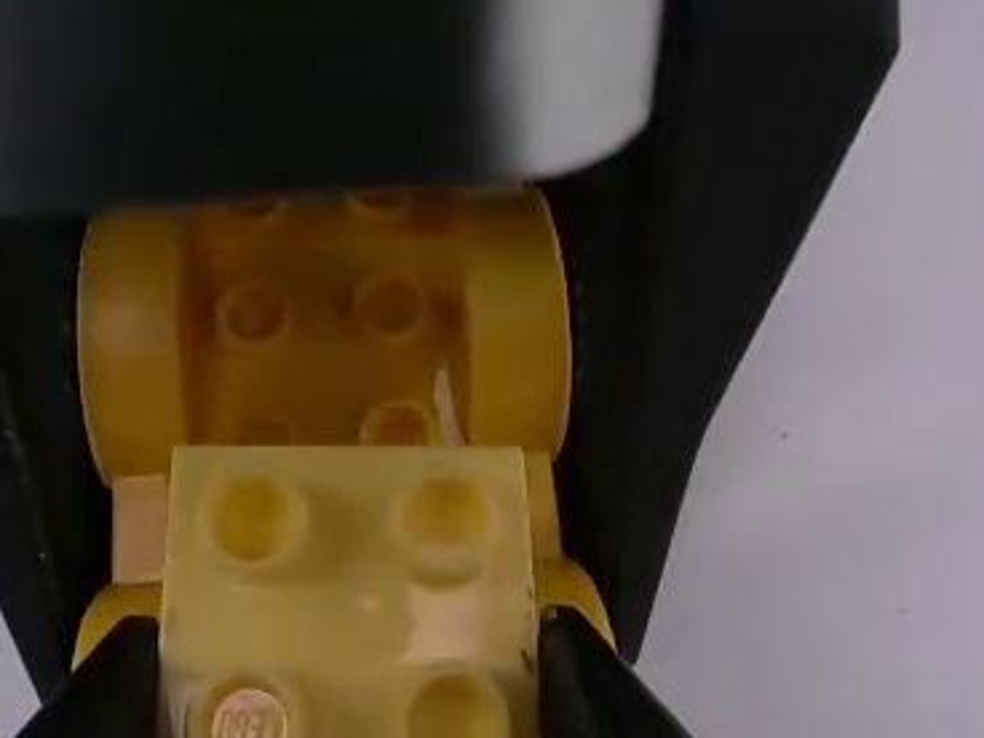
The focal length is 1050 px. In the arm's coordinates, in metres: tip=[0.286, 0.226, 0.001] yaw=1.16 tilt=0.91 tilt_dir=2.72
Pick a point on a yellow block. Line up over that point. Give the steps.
Yellow block: pixel (351, 651)
Spot straight below the gripper: (347, 672)
Error right in the image: about 0.001 m
Error up in the image: about 0.001 m
Image right, in the arm's axes = (cos(yaw), sin(yaw)) = (cos(1.16), sin(1.16)) = (0.399, 0.917)
Image up, in the arm's axes = (-sin(yaw), cos(yaw)) = (-0.917, 0.399)
Move = error right * image right + error up * image up = 0.001 * (0.399, 0.917) + 0.001 * (-0.917, 0.399) = (-0.001, 0.001) m
Goal = tip + move = (0.286, 0.226) + (-0.001, 0.001) = (0.285, 0.227) m
Length of the move = sqrt((-0.001)^2 + 0.001^2) = 0.001 m
Lined up before moving (within 0.02 m)? 0.001 < 0.02, so yes
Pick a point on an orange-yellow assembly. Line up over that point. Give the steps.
Orange-yellow assembly: pixel (314, 311)
Spot straight below the gripper: (347, 672)
Error right in the image: about -0.003 m
Error up in the image: about 0.035 m
Image right, in the arm's axes = (cos(yaw), sin(yaw)) = (cos(1.16), sin(1.16)) = (0.399, 0.917)
Image up, in the arm's axes = (-sin(yaw), cos(yaw)) = (-0.917, 0.399)
Move = error right * image right + error up * image up = -0.003 * (0.399, 0.917) + 0.035 * (-0.917, 0.399) = (-0.033, 0.011) m
Goal = tip + move = (0.286, 0.226) + (-0.033, 0.011) = (0.253, 0.237) m
Length of the move = sqrt((-0.033)^2 + 0.011^2) = 0.035 m
Lined up before moving (within 0.02 m)? 0.035 >= 0.02, so no
